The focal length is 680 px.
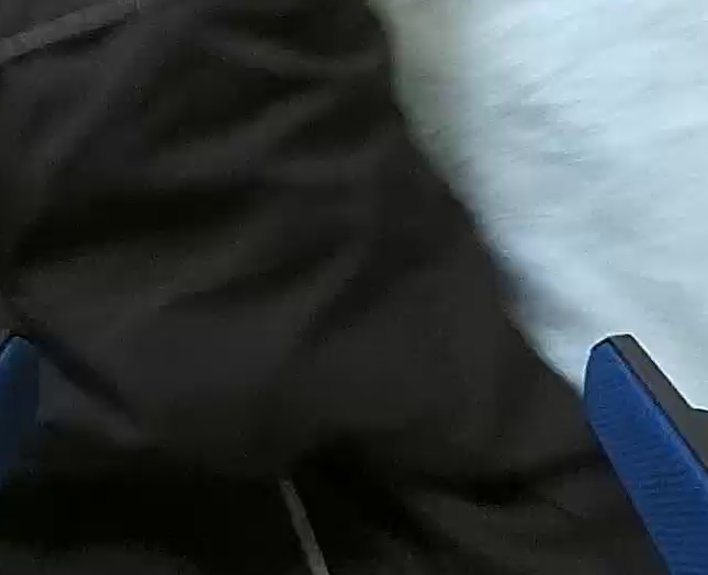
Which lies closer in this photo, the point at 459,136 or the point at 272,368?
the point at 272,368

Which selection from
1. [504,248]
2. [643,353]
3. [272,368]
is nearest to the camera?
[643,353]

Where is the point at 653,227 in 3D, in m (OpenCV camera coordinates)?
(0.069, -0.011, 0.145)

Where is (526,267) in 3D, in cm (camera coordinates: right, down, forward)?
(3.9, -0.4, 15.1)

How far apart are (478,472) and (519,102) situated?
0.085 meters

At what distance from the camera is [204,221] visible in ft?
0.424

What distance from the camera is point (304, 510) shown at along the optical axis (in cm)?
14.4

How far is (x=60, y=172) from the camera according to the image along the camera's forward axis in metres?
0.127

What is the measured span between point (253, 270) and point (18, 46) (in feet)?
0.247

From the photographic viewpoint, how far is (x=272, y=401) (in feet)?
0.415

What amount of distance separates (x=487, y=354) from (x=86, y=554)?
0.103 meters

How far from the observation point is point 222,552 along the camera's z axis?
0.143 m

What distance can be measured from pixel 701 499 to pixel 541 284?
80 millimetres

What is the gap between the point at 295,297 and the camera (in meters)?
0.128

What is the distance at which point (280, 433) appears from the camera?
0.129m

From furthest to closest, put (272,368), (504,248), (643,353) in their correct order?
(504,248) > (272,368) > (643,353)

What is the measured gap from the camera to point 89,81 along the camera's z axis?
4.99 inches

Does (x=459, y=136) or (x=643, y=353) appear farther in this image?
(x=459, y=136)

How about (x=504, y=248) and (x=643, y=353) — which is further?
(x=504, y=248)

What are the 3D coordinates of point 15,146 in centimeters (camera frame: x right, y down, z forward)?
(-7.4, -2.8, 13.2)

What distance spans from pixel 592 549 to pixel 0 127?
0.159 m

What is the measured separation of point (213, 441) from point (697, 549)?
8.8 cm

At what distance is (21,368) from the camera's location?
0.104 meters
